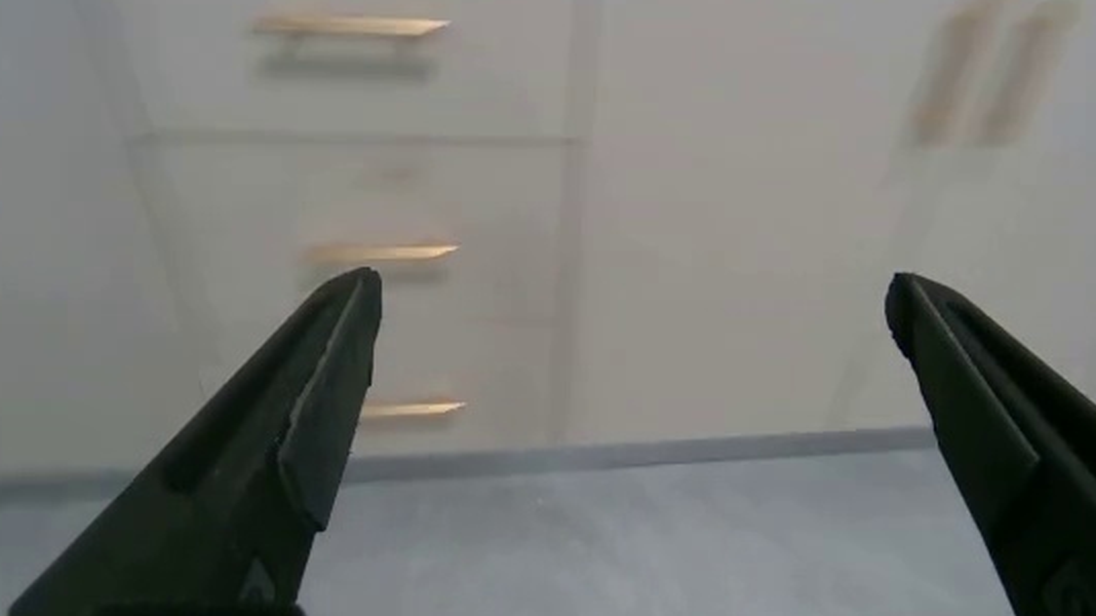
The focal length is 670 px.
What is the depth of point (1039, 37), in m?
0.711
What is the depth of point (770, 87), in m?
0.739
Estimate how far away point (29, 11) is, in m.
0.565
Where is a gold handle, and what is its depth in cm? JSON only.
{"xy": [1041, 31], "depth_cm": 70.7}
